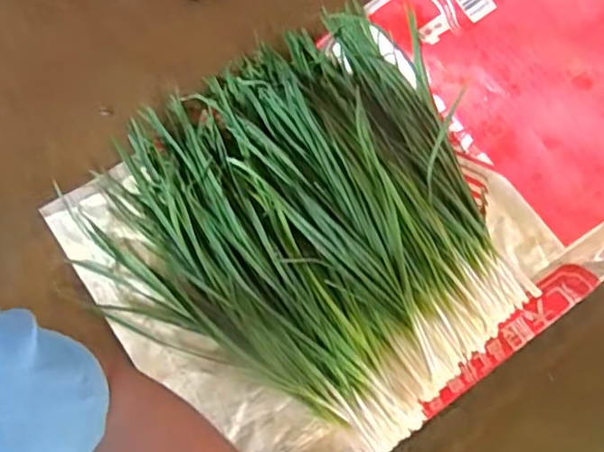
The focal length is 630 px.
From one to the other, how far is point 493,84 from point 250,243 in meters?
0.34

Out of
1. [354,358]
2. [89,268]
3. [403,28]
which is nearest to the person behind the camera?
[354,358]

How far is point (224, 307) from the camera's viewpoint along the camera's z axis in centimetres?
68.0

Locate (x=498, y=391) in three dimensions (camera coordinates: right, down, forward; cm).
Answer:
(23.2, 19.6, 74.6)

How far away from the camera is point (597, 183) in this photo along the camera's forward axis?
0.75 metres

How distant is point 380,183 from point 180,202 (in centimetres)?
23.3

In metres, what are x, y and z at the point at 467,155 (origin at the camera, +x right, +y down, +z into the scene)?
(0.203, -0.087, 0.776)

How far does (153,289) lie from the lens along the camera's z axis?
2.311 ft

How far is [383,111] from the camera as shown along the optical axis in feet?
2.52

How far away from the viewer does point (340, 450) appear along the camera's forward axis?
67.0 centimetres

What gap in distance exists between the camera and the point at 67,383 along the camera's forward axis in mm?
278

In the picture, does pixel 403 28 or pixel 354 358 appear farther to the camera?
pixel 403 28

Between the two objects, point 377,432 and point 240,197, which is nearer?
point 377,432

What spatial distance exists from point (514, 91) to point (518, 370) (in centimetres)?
33.2

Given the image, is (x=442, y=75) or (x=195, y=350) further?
(x=442, y=75)

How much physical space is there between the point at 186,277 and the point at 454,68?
403mm

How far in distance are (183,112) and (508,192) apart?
412mm

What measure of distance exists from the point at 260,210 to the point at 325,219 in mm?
76

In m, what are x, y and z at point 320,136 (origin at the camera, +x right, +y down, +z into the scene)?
(0.021, -0.102, 0.717)

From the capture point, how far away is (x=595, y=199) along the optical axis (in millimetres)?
761

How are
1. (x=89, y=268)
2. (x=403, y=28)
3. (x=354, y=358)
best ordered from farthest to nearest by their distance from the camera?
(x=403, y=28), (x=89, y=268), (x=354, y=358)

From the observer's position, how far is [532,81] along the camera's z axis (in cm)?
70.9

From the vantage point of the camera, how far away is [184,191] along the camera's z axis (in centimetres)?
72.4
